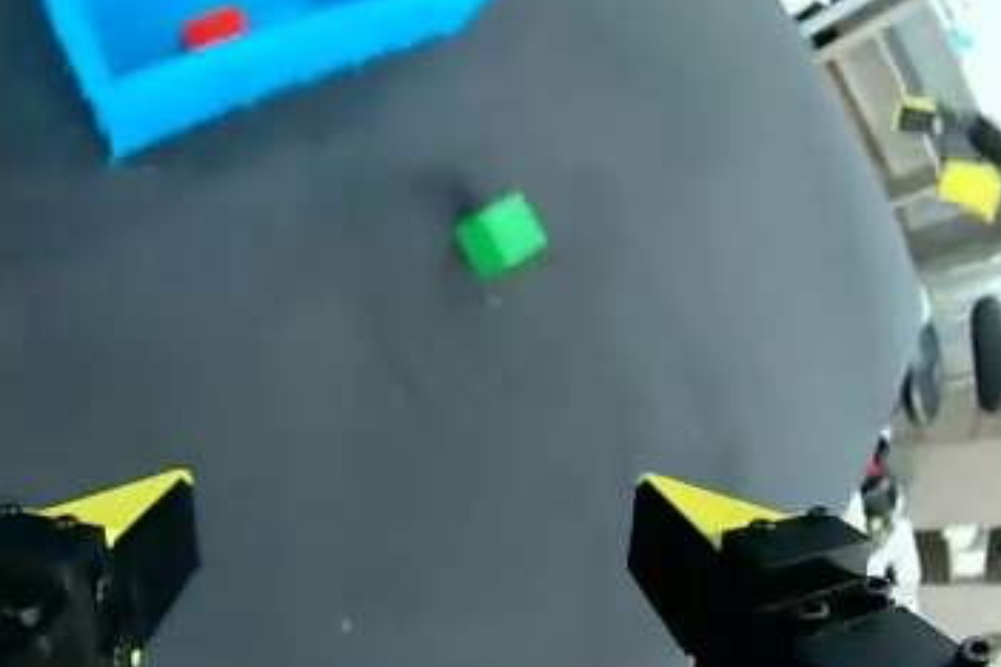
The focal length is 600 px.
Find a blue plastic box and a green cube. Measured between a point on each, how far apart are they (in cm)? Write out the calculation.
Blue plastic box: pixel (306, 58), depth ≈ 27.6 cm
Green cube: pixel (500, 235), depth ≈ 30.1 cm
Offset across the image ≈ 12.7 cm
Depth offset = 30.1 - 27.6 = 2.5 cm
Distance = √(offset across the image² + depth offset²) = √(12.7² + 2.5²) = 12.9 cm
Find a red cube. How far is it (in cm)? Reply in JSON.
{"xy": [212, 29], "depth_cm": 26.1}
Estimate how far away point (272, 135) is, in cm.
29.3
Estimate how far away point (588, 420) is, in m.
0.33
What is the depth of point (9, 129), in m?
0.24
